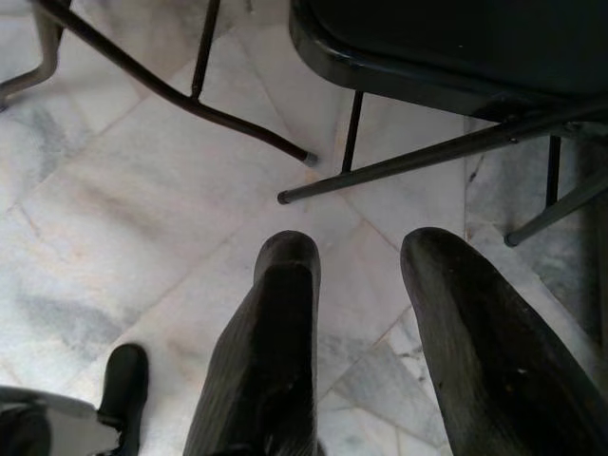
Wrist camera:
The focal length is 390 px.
Q: Depth difference? pixel 55,345 vs. pixel 335,31.
A: 0.343m.
Q: Depth difference? pixel 99,142 vs. pixel 21,439.
A: 0.387m.
Q: Give me the direct distance from pixel 21,439 to pixel 333,435.
A: I get 0.456m.
